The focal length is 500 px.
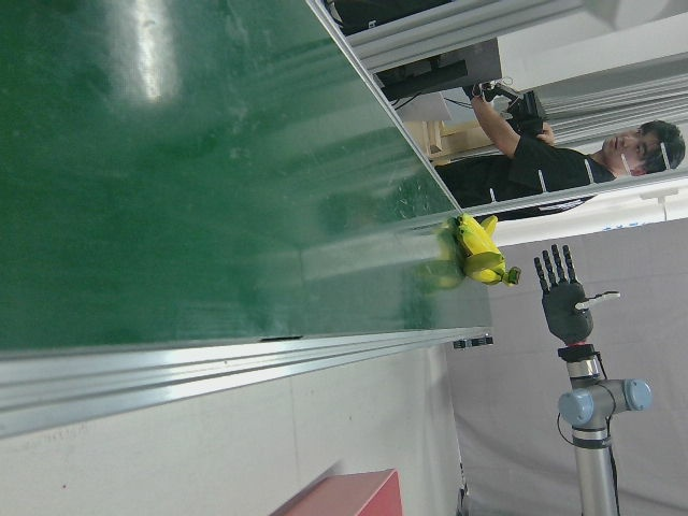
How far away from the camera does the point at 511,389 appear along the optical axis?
5.377ft

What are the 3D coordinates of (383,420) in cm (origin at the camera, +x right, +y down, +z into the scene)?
(7.6, 33.0, 100.8)

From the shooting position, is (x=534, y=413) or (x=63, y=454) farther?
(x=534, y=413)

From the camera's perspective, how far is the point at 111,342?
14.9cm

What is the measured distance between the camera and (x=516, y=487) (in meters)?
1.611

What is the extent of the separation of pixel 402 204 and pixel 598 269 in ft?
4.029

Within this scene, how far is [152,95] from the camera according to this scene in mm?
183

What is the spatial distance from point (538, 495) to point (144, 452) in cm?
152.2

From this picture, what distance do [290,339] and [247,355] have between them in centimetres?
4.8

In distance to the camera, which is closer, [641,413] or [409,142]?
[409,142]

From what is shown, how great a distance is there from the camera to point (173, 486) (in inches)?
17.64

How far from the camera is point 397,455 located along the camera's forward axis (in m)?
1.053

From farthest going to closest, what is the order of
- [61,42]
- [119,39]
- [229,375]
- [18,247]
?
[229,375] > [119,39] > [61,42] > [18,247]

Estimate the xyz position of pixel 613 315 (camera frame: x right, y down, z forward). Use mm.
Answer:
(831, 177, 1539)

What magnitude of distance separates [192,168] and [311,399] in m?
0.590

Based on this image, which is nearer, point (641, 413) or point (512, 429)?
point (641, 413)

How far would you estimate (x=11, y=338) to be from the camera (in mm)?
122

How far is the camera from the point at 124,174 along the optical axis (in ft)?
0.533

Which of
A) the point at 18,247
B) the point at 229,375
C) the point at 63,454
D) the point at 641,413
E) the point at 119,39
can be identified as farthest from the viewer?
the point at 641,413

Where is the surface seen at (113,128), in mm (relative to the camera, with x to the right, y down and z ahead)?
(-76, -42, 162)

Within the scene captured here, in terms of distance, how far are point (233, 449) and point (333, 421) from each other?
0.279 meters

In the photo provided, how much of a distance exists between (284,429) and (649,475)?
52.59 inches

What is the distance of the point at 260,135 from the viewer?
26.2 centimetres
